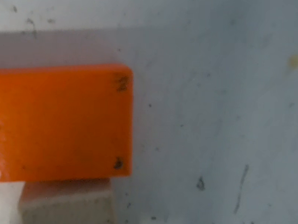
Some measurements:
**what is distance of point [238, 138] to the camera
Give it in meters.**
roughly 0.092 m

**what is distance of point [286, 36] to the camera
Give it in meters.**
roughly 0.086 m

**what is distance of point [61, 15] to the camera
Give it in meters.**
roughly 0.068 m

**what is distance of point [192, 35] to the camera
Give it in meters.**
roughly 0.079 m

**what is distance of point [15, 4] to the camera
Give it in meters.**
roughly 0.064 m

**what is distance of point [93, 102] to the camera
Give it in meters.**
roughly 0.063 m

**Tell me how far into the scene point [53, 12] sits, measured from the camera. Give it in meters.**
roughly 0.067 m

